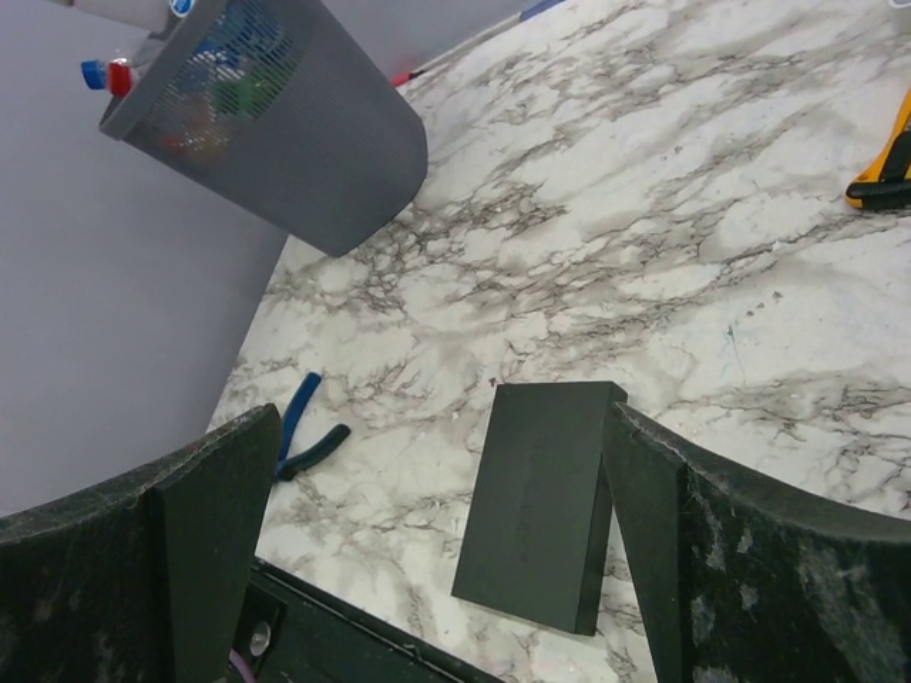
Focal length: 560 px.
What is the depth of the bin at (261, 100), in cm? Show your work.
Real span ≈ 30.1 cm
Edge pixels: (166, 43), (422, 180)
Span in pixels = sqrt((422 - 166)^2 + (180 - 43)^2) = 290 px
Distance from the camera = focal length * real span / span in pixels = 560 * 30.1 / 290 = 58.1 cm
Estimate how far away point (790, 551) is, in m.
0.062
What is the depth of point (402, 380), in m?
0.560
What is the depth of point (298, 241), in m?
0.876
